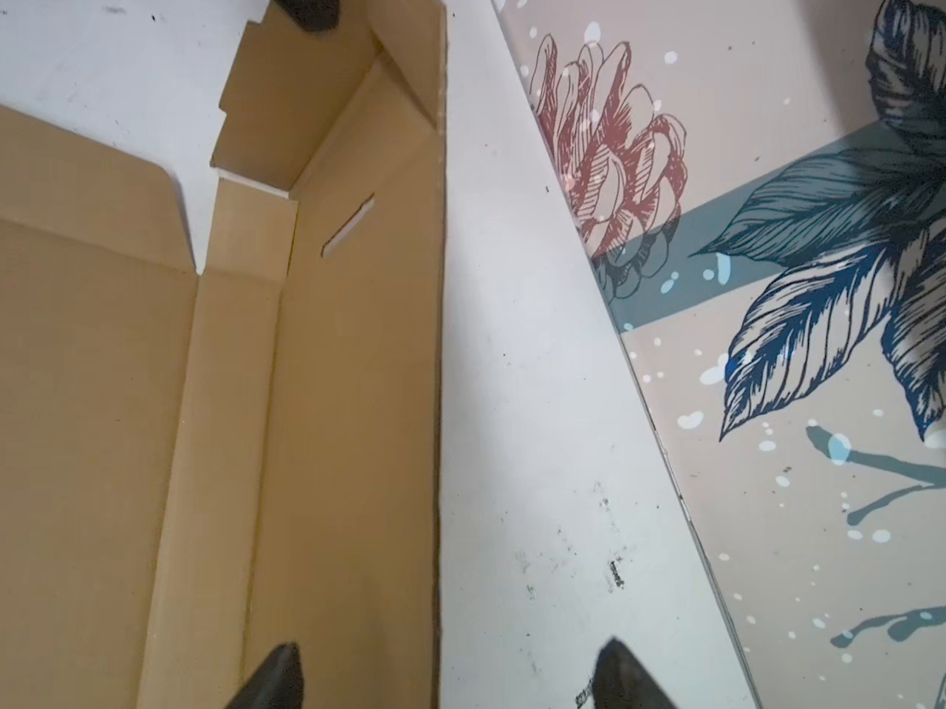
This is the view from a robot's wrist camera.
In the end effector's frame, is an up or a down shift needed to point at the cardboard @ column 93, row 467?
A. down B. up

A

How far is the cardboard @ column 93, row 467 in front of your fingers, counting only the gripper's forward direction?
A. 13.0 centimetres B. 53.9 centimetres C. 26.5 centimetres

A

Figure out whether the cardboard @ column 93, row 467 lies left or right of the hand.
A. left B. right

A

